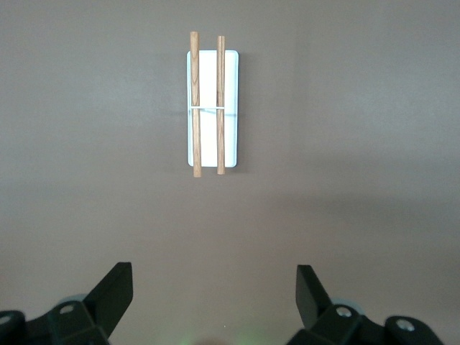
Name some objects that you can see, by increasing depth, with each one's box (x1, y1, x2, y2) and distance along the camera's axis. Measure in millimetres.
wooden stick: [190, 32, 201, 178]; 449 mm
white plastic box: [187, 50, 239, 167]; 575 mm

